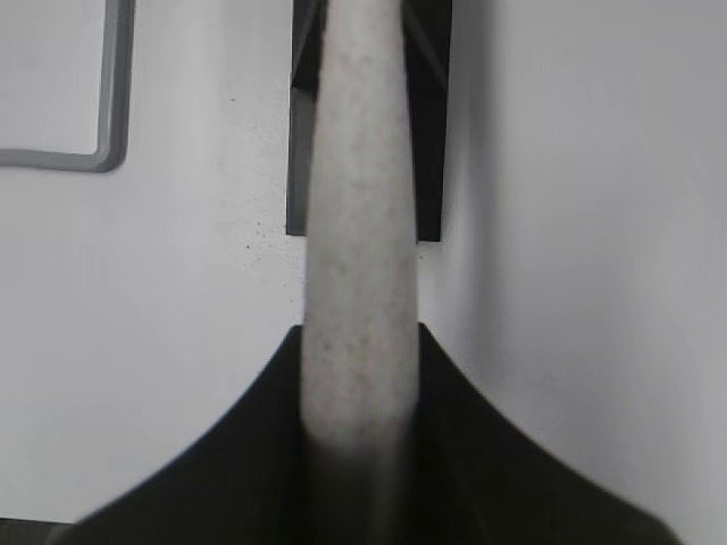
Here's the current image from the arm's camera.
**How much larger is the depth of pixel column 518, row 400 than that of pixel column 327, row 413?**
Approximately 20.0 centimeters.

**Does pixel column 490, row 100 lie beyond 20 centimeters of the camera? Reply YES or NO.**
YES.

**Depth to pixel column 18, row 443, please.**
Approximately 29.6 centimeters.

**What's the straight distance from pixel column 595, row 142 over to pixel column 18, row 443?**
Approximately 33.5 centimeters.

**If I'm looking through this camera, how far away is pixel column 620, row 435?**
Approximately 28.3 centimeters.

**distance pixel column 518, row 400 and pixel column 327, row 413**
Approximately 22.3 centimeters.

**Estimate how far from the lens pixel column 595, row 142 is.**
Approximately 27.5 centimeters.

